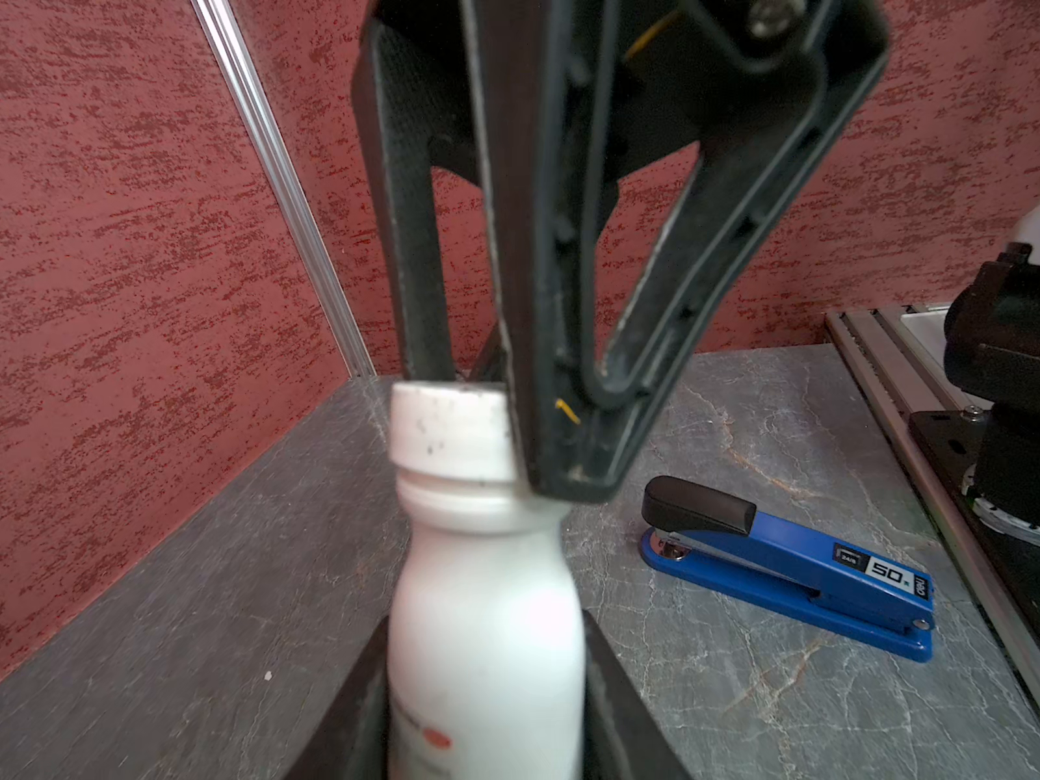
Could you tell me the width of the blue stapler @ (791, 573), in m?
0.052
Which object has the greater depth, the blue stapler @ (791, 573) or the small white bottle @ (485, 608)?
blue stapler
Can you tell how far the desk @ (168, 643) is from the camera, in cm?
37.9
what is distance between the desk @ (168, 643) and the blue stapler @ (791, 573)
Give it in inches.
18.9
